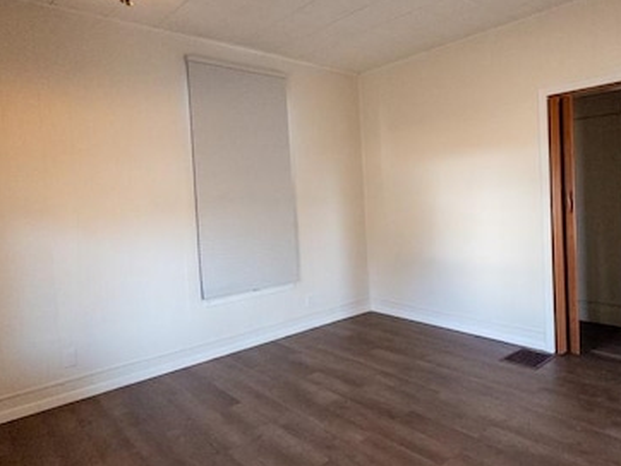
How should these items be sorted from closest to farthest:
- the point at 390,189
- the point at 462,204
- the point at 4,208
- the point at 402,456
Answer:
1. the point at 402,456
2. the point at 4,208
3. the point at 462,204
4. the point at 390,189

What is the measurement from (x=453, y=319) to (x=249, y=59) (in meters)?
3.44

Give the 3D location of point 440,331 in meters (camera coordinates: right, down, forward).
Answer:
(1.41, 1.04, 4.33)

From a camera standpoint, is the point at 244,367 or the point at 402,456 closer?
the point at 402,456

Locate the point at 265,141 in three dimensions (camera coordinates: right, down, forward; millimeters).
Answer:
(-408, -960, 4496)

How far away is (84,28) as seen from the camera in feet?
12.0

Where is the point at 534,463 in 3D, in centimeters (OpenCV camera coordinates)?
(119, 121, 208)

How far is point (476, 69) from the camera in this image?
3.80m

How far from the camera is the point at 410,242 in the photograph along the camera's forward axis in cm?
477

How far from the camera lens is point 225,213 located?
4.29 m

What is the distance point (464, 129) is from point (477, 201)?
0.75 meters

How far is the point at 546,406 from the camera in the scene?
2599 millimetres

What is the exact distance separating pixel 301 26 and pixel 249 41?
2.17ft

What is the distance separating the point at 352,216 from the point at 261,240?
130cm

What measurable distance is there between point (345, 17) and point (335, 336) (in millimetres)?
3089

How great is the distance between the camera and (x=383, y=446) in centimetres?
246

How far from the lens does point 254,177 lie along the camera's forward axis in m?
4.44

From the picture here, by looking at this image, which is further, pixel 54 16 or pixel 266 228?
pixel 266 228

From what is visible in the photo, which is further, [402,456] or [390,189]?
[390,189]

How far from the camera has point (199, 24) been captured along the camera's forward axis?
3.79 meters

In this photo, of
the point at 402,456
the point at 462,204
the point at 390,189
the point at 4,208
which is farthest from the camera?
the point at 390,189

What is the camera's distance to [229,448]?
107 inches

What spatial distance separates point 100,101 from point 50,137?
45cm
